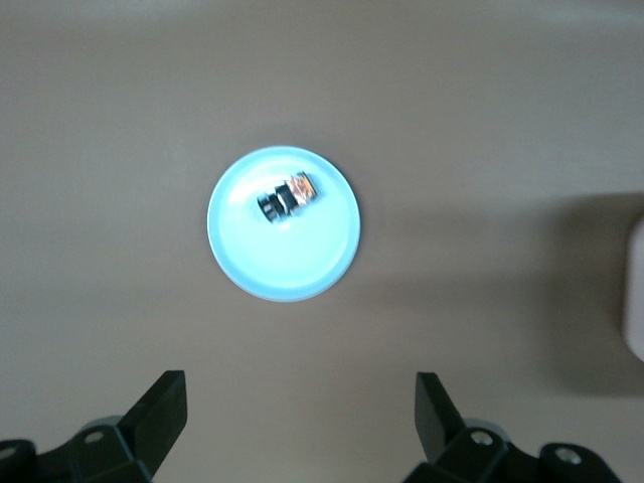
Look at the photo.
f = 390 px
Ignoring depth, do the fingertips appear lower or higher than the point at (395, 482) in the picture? In the picture, the fingertips appear higher than the point at (395, 482).
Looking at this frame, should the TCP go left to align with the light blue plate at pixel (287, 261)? yes
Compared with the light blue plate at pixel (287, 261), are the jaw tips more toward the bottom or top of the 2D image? The jaw tips are closer to the bottom edge than the light blue plate at pixel (287, 261).
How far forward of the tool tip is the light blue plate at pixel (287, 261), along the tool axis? It's 12.8 inches.
